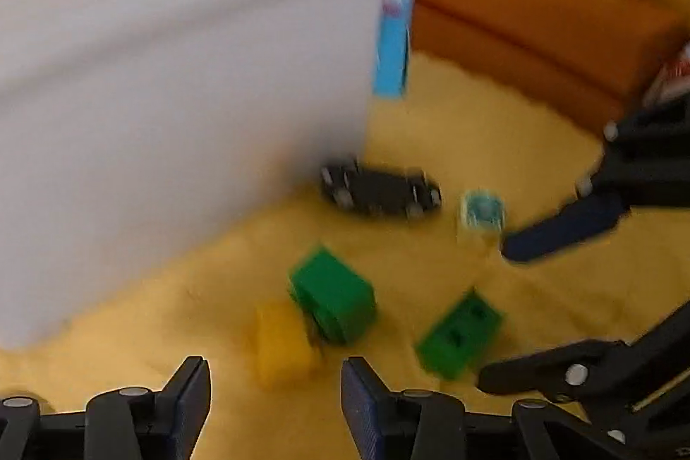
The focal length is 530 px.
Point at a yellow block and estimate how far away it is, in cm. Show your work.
Position in the image: (283, 346)
Endpoints: (260, 305), (296, 384)
Size in the image = sqrt((296 - 260)^2 + (384 - 305)^2) = 87 px
Actual size: about 3.6 cm
Distance from the camera = focal length * actual size / size in the image = 530 * 3.6 / 87 = 21.9 cm
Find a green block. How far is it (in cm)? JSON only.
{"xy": [336, 296], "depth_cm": 20.6}
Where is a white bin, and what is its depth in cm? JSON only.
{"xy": [106, 102], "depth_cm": 17.7}
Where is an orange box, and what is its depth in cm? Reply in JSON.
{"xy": [544, 32], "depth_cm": 31.5}
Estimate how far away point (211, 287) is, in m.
0.24
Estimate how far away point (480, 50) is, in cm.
37.1
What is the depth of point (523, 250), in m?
0.19
